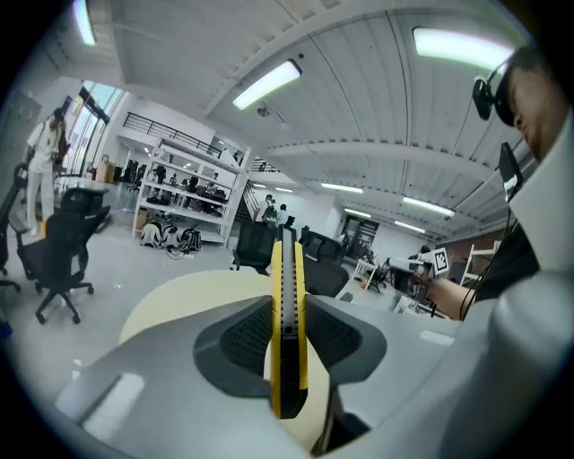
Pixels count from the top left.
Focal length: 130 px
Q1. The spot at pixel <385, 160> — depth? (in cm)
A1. roughly 211.5 centimeters

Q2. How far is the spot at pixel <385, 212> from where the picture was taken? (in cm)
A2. roughly 427.0 centimeters

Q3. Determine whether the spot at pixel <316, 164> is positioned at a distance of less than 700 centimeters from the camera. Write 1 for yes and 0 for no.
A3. 1

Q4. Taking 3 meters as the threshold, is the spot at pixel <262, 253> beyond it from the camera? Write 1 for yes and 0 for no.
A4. 0

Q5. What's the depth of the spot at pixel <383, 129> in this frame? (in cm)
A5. roughly 145.9 centimeters

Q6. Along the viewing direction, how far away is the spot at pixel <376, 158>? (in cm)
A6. roughly 218.8 centimeters

